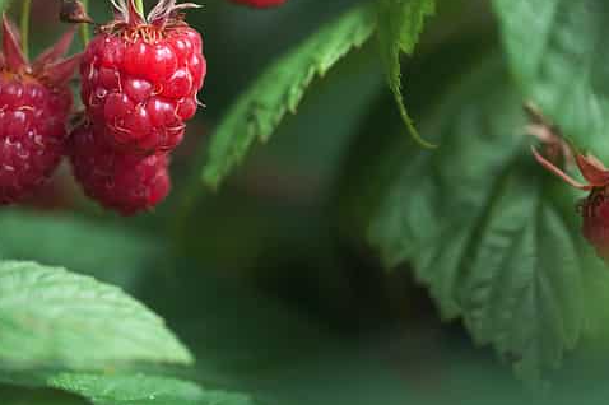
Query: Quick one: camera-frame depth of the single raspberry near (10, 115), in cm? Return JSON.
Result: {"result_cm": 28.8}
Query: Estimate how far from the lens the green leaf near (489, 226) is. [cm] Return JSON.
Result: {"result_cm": 30.7}
